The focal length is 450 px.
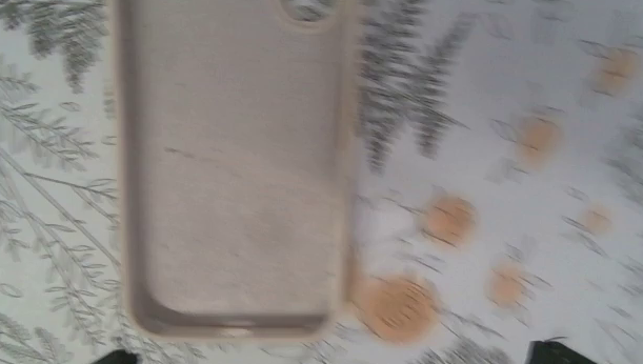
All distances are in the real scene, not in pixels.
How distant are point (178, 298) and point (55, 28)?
0.10 metres

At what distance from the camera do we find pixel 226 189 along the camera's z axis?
15.9 cm

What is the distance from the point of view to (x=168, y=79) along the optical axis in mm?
151

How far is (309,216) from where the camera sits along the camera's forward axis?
6.41 inches

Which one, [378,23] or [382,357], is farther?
[382,357]

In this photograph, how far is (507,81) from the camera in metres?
0.16

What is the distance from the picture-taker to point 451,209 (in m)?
0.17

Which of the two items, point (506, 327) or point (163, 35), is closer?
point (163, 35)

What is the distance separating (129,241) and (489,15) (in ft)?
0.48

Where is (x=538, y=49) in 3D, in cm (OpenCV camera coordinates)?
(7.5, -4.5, 15.7)

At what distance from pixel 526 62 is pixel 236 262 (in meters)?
0.12

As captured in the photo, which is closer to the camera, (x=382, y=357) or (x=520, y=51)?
(x=520, y=51)

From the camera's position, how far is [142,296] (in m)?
0.17

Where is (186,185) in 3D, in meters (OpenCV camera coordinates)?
(-0.047, 0.002, 0.158)

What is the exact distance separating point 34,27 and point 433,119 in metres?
0.13

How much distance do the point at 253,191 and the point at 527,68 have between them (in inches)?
4.13

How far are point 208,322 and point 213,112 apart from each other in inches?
3.07

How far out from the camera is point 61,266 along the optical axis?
6.36 inches

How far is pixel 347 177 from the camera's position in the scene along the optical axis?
16.1 cm

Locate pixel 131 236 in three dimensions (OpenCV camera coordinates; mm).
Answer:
(-68, 19, 160)

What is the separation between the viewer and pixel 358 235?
166 mm
